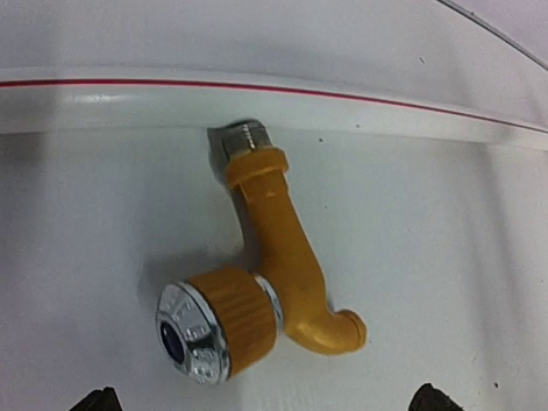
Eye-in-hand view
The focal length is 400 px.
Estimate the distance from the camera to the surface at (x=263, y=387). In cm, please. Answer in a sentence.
The estimated depth of the surface at (x=263, y=387) from the camera is 15.9 centimetres.
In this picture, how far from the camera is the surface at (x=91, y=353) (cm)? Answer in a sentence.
The camera sees the surface at (x=91, y=353) at a depth of 13.1 centimetres.
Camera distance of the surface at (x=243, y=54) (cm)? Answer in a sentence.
The surface at (x=243, y=54) lies at roughly 20.5 centimetres from the camera.
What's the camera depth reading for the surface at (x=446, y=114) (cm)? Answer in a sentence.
The z-distance from the camera to the surface at (x=446, y=114) is 23.8 centimetres.
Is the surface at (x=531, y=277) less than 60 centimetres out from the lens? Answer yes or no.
Yes
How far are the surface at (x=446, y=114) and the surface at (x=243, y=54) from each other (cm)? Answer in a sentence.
The 3D distance between the surface at (x=446, y=114) and the surface at (x=243, y=54) comes to 13.5 centimetres.
